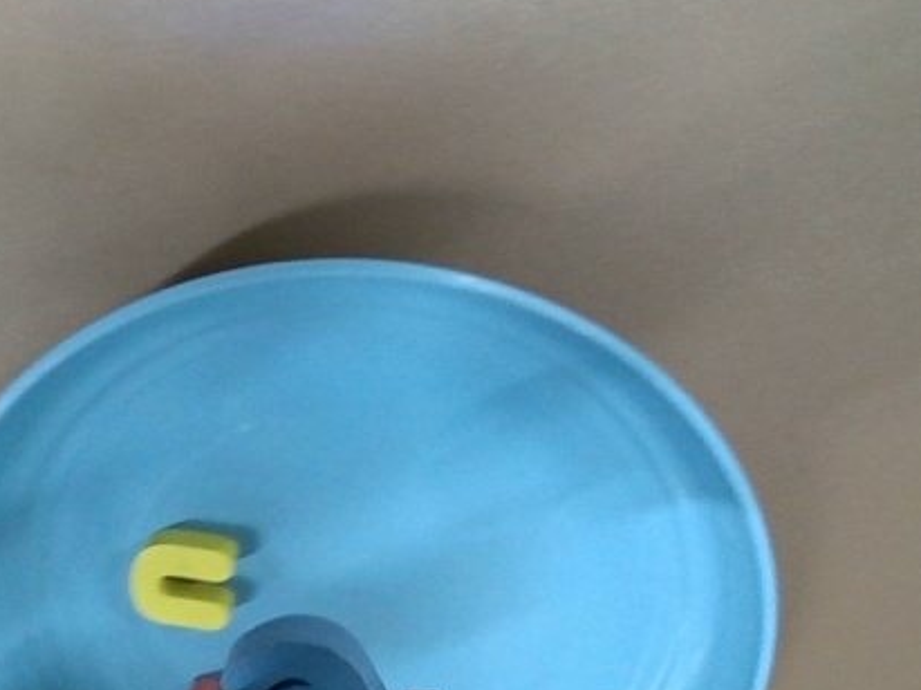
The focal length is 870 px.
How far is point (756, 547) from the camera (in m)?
0.190
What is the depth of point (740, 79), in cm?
17.3
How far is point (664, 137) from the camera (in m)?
0.177
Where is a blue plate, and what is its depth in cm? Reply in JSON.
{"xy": [561, 480], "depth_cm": 20.5}
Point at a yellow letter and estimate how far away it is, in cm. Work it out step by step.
Position in the image: (184, 576)
Endpoints: (179, 625), (187, 529)
Size in pixels = √((187 − 179)² + (625 − 529)²) = 96 px
True size ≈ 2.4 cm
Depth = focal length × true size ÷ size in pixels = 870 × 2.4 ÷ 96 = 21.8 cm
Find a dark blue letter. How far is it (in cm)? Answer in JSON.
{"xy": [303, 666], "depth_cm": 14.5}
